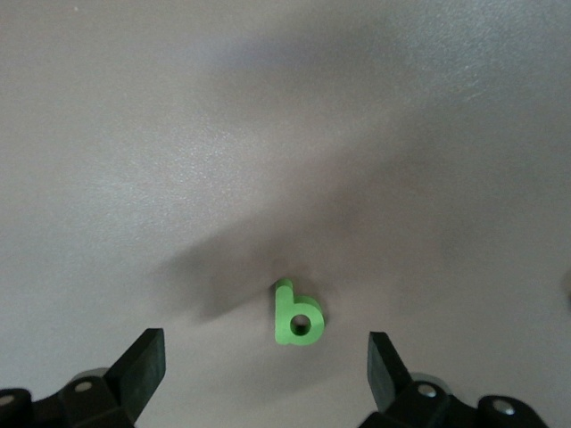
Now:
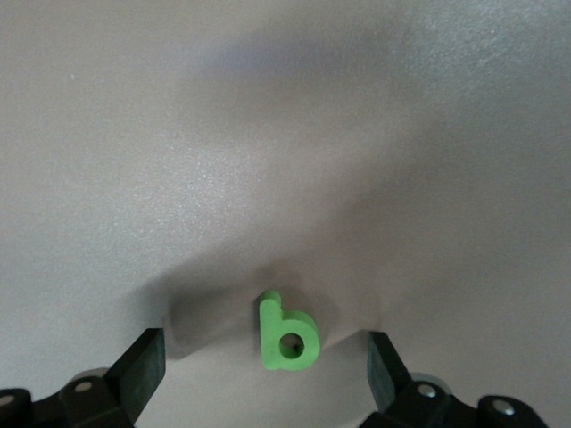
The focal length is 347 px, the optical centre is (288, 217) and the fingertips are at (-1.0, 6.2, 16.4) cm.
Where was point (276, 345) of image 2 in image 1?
[288, 325]
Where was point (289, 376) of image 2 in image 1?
[297, 350]
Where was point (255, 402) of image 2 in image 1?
[267, 372]
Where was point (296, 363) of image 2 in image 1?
[304, 339]
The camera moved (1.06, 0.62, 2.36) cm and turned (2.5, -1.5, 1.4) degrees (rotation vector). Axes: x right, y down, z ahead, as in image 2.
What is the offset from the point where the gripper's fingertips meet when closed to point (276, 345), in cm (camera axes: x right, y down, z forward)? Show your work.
Same point in image 1: (288, 325)
Lens distortion: small
With the camera's turn undone = (288, 325) rotated by (-2.5, 1.5, -1.4) degrees = (300, 342)
Parallax in x = 300 − 276 = 24 px
Pixels from centre = 300 − 288 = 12 px
Depth = (focal length × move right − pixels from centre × move ahead) / parallax = (347 × 1.06 − 12 × 2.36) / 24 = (367.82 − 28.32) / 24 = 339.5 / 24 = 14.1 cm
Right of the camera = (x − centre x) × depth / focal length = (276 − 288) × 14.1 / 347 = -0.5 cm
Down from the camera = (y − centre y) × depth / focal length = (345 − 217) × 14.1 / 347 = 5.2 cm
From the fingertips = (right, down, depth) − fingertips = (-0.5, 5.2, 14.1) − (-1.0, 6.2, 16.4) = (0.5, -1.0, -2.3) cm
Is that point where the fingertips would close? maybe
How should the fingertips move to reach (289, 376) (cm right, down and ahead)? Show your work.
Same point in image 1: (297, 350)
Lens distortion: small
With the camera's turn undone = (297, 350) rotated by (-2.5, 1.5, -1.4) degrees = (310, 367)
Parallax in x = 310 − 289 = 21 px
Pixels from centre = 310 − 288 = 22 px
Depth = (focal length × move right − pixels from centre × move ahead) / parallax = (347 × 1.06 − 22 × 2.36) / 21 = (367.82 − 51.92) / 21 = 315.9 / 21 = 15.0 cm
Right of the camera = (x − centre x) × depth / focal length = (289 − 288) × 15.0 / 347 = 0.0 cm
Down from the camera = (y − centre y) × depth / focal length = (376 − 217) × 15.0 / 347 = 6.9 cm
From the fingertips = (right, down, depth) − fingertips = (0.0, 6.9, 15.0) − (-1.0, 6.2, 16.4) = (1.0, 0.7, -1.4) cm
Is that point where the fingertips would close? yes
